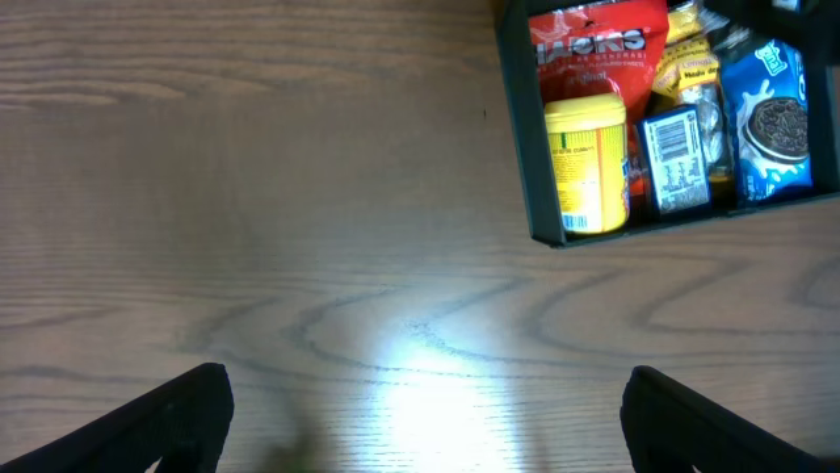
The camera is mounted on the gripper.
Once the photo is flipped left to right, which side of the frame holds the blue Oreo packet near (763, 79), right or left?
Left.

To put the blue Oreo packet near (763, 79) at the image centre by sliding the object itself, should it move right or left?
Left.

